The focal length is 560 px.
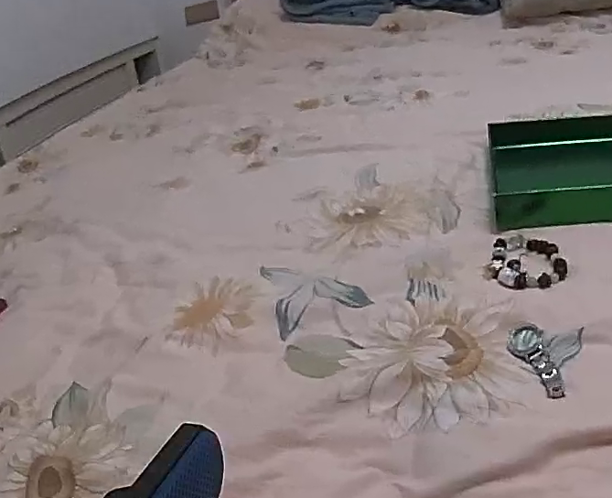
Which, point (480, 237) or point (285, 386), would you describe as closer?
point (285, 386)

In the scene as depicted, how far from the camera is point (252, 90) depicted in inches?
48.22

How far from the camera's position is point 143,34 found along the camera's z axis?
229.0 centimetres

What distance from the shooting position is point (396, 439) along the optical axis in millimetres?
296

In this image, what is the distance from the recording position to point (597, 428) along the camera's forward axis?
26.0 centimetres

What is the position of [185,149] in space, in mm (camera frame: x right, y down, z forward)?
(-205, -161, 913)

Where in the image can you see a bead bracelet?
[529, 268]

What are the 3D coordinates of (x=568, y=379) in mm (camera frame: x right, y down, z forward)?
(151, 78, 298)

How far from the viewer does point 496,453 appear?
0.269 meters

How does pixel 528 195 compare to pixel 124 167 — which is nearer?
pixel 528 195

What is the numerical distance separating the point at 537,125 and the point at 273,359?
1.419 ft

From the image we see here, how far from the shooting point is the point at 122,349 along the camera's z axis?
439 mm

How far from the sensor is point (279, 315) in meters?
0.425

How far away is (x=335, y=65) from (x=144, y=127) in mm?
461

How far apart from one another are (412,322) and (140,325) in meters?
0.230

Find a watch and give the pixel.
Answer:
(541, 355)

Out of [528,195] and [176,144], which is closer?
[528,195]

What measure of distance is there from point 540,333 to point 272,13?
64.38 inches

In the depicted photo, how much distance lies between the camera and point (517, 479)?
0.835 feet
